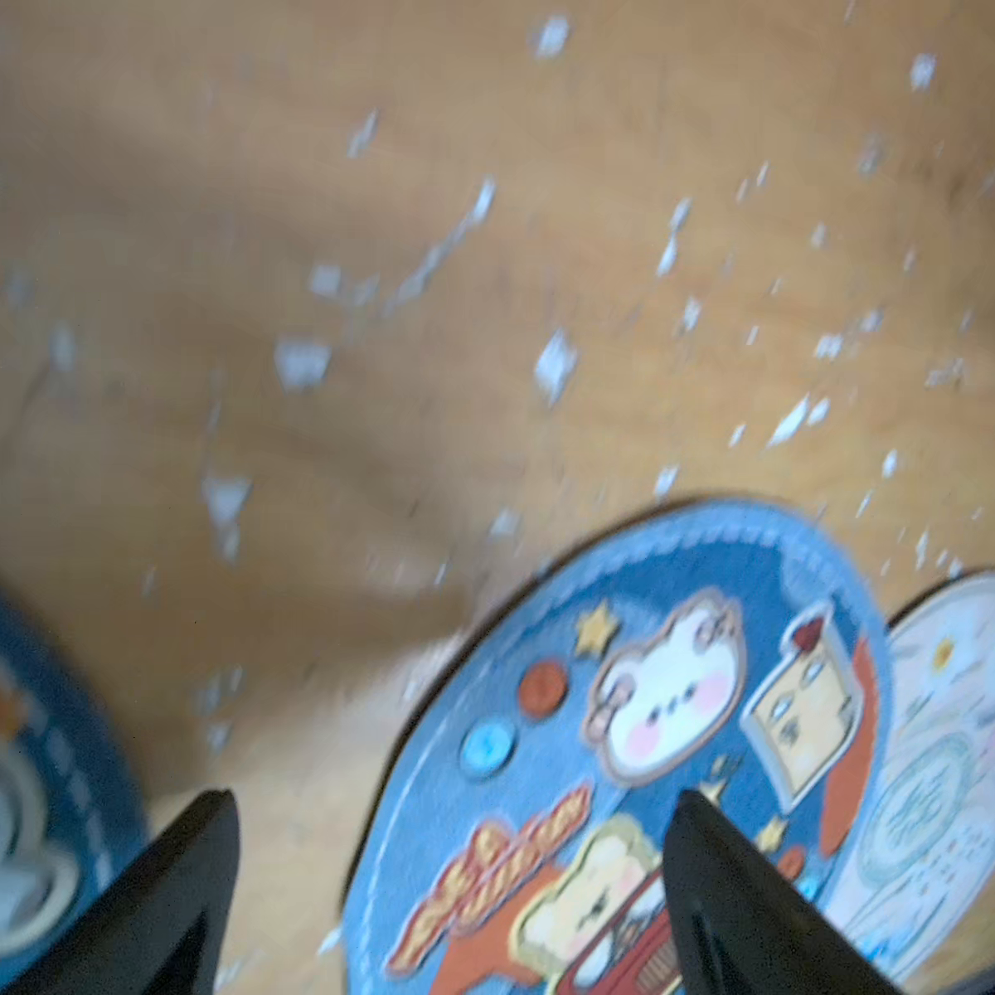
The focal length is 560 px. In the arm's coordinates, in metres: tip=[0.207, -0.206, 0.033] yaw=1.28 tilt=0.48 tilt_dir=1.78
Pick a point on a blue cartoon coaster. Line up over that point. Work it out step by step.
Blue cartoon coaster: at (693, 661)
Where the gripper would land: (379, 728)
Gap right in the picture: about 0.087 m
Gap up in the picture: about -0.003 m
Picture right, in the arm's axes = (cos(yaw), sin(yaw)) = (cos(1.28), sin(1.28)) = (0.287, 0.958)
Picture up, in the arm's axes = (-sin(yaw), cos(yaw)) = (-0.958, 0.287)
Move = gap right * picture right + gap up * picture up = 0.087 * (0.287, 0.958) + (-0.003) * (-0.958, 0.287) = (0.028, 0.082) m
New position = tip + move = (0.207, -0.206) + (0.028, 0.082) = (0.235, -0.124) m
Distance to move = sqrt(0.028^2 + 0.082^2) = 0.087 m
Already lined up (within 0.02 m)? 0.087 >= 0.02, so no
